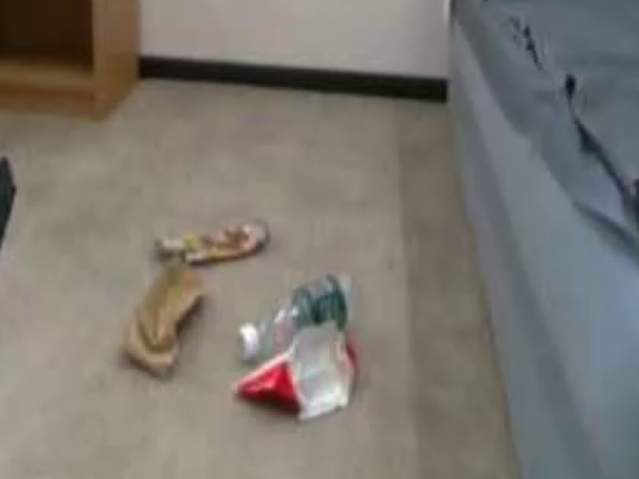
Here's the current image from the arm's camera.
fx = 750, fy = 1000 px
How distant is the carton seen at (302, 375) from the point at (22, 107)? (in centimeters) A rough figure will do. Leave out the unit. 109
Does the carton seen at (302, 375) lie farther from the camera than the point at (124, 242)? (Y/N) N.
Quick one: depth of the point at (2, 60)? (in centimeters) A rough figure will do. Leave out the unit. 180
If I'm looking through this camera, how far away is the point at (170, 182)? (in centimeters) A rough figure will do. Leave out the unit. 145
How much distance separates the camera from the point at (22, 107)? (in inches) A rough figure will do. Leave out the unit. 67
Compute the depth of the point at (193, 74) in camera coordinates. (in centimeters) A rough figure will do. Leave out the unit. 199
